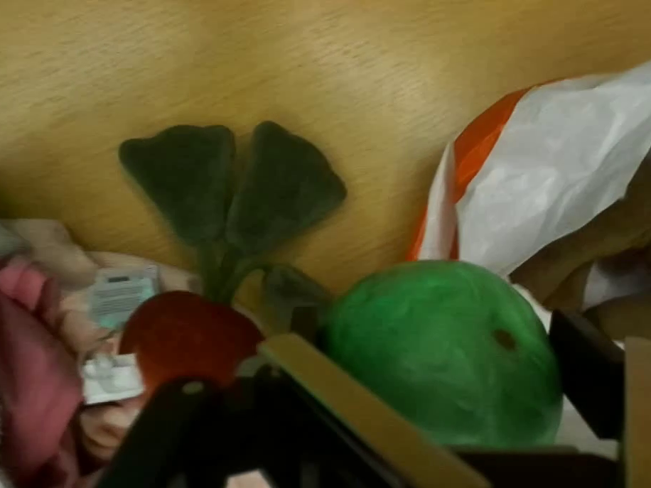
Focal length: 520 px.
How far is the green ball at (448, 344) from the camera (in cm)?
13.8
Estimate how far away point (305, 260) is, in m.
0.320
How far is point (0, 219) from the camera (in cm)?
29.9
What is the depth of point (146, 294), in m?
0.281
